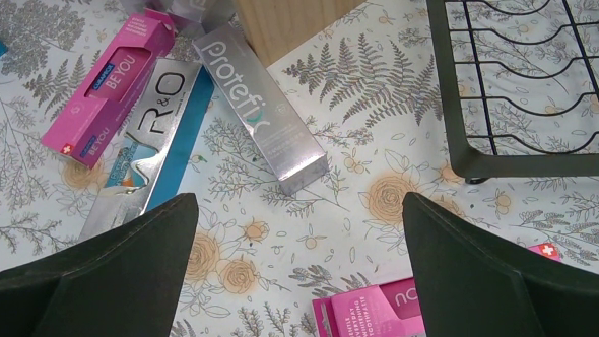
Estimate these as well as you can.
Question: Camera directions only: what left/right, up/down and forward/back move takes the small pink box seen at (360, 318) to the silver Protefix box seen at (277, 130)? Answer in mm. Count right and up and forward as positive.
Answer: (-60, 130, 58)

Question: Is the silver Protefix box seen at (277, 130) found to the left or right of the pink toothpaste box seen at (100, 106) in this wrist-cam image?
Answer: right

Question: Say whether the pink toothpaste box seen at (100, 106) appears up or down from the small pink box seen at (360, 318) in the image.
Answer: up

